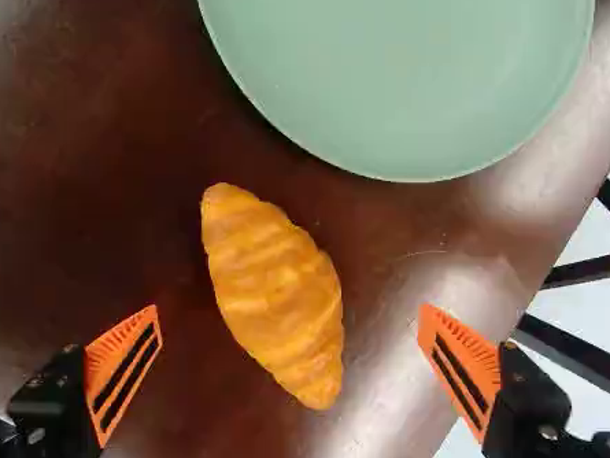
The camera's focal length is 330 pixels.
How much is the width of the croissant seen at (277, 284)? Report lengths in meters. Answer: 0.063 meters
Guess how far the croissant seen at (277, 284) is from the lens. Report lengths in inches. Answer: 6.4 inches
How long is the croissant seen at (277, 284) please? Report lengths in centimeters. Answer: 13.7 centimeters
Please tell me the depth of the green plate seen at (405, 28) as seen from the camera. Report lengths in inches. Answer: 8.0 inches
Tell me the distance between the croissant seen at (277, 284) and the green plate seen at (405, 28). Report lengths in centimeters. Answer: 17.7 centimeters
